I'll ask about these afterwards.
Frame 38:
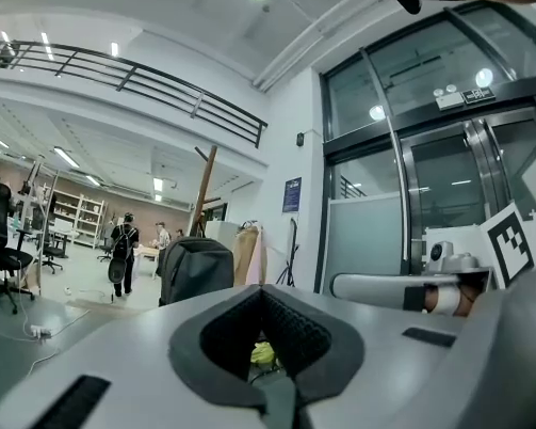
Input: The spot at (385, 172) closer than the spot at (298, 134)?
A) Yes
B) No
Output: A
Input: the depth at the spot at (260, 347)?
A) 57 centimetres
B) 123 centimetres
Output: B
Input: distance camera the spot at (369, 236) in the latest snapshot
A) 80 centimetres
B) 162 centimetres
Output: B
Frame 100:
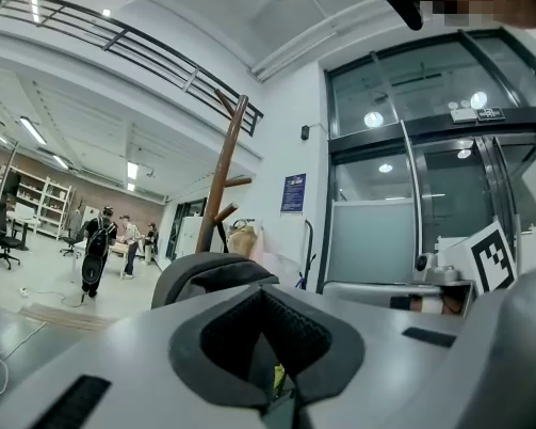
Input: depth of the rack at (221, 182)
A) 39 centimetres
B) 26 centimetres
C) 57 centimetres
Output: A
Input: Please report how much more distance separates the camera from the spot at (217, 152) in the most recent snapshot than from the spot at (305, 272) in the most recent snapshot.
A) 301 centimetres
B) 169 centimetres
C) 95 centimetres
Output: C
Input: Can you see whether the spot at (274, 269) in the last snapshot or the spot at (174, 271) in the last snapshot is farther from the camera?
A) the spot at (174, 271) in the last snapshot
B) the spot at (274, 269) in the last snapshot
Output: B
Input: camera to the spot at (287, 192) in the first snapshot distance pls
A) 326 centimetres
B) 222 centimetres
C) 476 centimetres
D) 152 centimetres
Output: B
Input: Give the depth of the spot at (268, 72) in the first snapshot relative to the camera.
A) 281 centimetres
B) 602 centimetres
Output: A
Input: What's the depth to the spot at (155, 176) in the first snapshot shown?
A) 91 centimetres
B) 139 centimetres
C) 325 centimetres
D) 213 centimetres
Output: C
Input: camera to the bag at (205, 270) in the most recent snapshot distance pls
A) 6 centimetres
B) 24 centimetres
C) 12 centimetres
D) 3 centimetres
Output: B
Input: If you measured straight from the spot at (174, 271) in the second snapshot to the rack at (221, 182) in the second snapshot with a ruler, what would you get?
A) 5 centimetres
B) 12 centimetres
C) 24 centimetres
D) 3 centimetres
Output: C
